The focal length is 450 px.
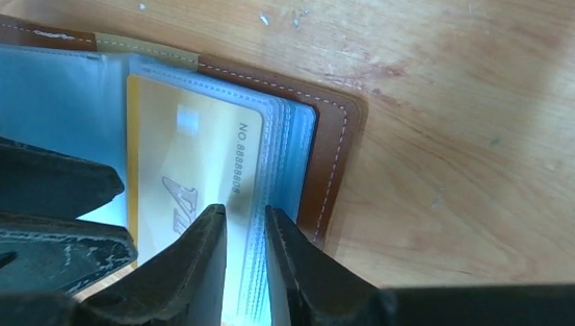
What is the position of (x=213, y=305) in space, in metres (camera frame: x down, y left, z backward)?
(0.035, 0.018, -0.107)

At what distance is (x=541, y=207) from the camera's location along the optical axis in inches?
4.77

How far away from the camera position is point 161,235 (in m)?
0.170

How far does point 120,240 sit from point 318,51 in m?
0.083

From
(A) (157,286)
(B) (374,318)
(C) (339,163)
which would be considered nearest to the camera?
(B) (374,318)

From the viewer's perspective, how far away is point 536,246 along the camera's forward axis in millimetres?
125

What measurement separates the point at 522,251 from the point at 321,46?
80mm

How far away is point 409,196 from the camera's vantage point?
0.136m

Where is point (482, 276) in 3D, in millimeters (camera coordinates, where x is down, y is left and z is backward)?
(33, -57, -135)

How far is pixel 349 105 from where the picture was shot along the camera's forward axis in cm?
13.3

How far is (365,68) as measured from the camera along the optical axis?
0.127m

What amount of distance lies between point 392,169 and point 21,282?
0.115m

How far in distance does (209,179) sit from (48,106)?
67 millimetres

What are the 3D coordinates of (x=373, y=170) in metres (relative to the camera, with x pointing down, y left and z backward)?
(0.002, -0.026, -0.137)

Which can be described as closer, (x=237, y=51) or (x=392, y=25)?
(x=392, y=25)

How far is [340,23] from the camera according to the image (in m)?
0.126

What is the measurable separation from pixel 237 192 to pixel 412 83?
6.3 cm

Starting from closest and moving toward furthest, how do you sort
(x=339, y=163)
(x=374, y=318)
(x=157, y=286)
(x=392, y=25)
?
(x=374, y=318), (x=157, y=286), (x=392, y=25), (x=339, y=163)

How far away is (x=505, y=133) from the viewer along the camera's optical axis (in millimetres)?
118

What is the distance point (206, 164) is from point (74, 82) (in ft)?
0.183

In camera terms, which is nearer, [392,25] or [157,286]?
[157,286]

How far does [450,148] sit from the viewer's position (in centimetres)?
12.5

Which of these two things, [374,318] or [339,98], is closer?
[374,318]
